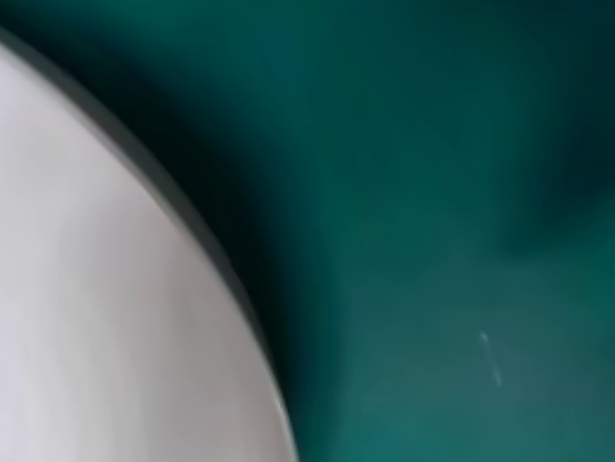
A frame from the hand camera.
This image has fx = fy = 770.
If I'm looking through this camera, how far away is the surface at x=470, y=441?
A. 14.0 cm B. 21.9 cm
A.
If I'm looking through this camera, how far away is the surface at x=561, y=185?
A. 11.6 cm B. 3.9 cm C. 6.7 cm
A.
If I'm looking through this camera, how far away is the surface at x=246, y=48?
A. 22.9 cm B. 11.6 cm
B.
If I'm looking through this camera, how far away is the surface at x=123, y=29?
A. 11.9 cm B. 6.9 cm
A.
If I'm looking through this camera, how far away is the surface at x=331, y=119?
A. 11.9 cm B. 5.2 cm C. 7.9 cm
A.
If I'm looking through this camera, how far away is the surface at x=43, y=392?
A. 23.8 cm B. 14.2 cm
B.
